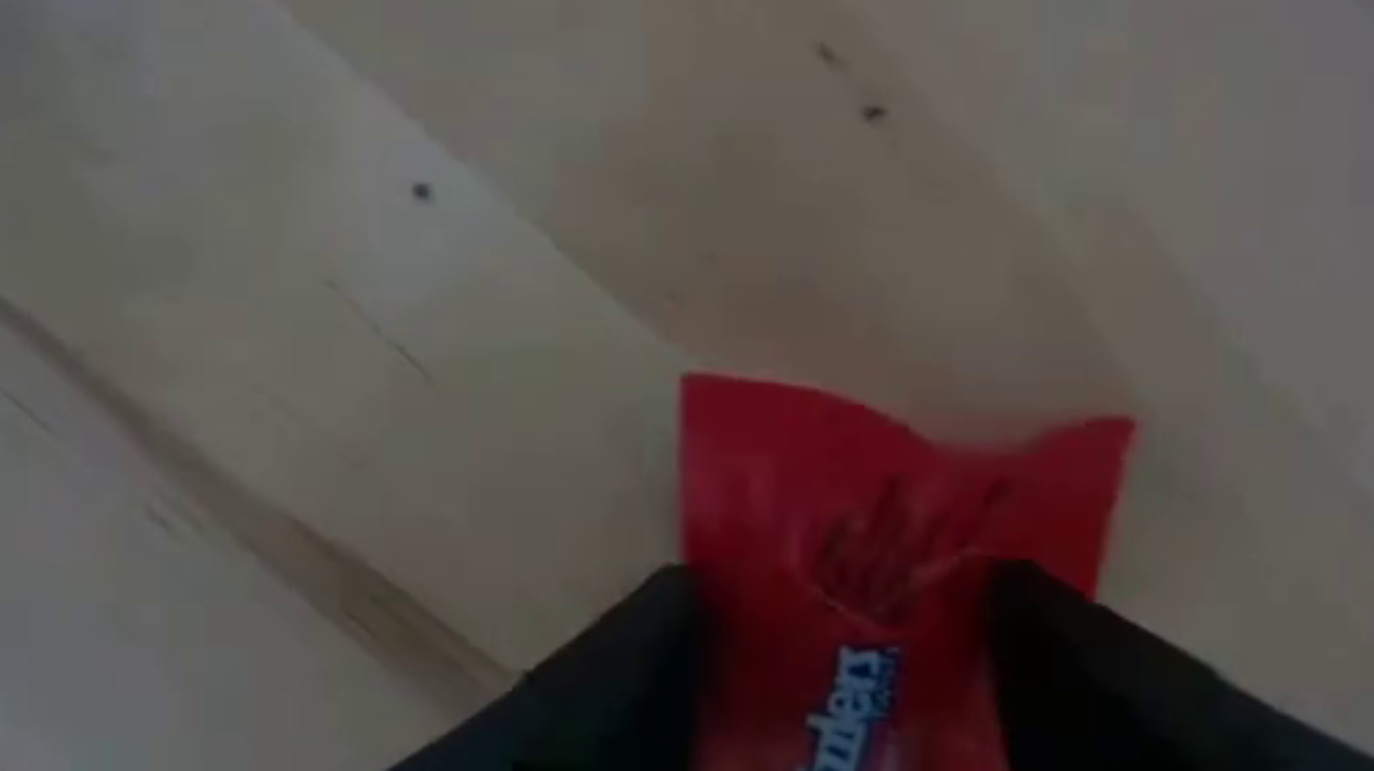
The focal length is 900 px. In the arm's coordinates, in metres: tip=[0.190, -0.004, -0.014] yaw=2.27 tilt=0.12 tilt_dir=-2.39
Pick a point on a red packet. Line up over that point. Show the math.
Red packet: at (761, 634)
Spot straight below the gripper: (826, 596)
Gap right in the image ~ -0.008 m
Gap up in the image ~ 0.000 m
Image right, in the arm's axes = (cos(yaw), sin(yaw)) = (cos(2.27), sin(2.27)) = (-0.644, 0.765)
Image up, in the arm's axes = (-sin(yaw), cos(yaw)) = (-0.765, -0.644)
Move = gap right * image right + gap up * image up = -0.008 * (-0.644, 0.765) + 0.000 * (-0.765, -0.644) = (0.005, -0.006) m
New position = tip + move = (0.190, -0.004) + (0.005, -0.006) = (0.195, -0.010) m
Distance to move = sqrt(0.005**2 + (-0.006)**2) = 0.008 m
Lined up to begin with (within 0.02 m)? 0.008 < 0.02, so yes
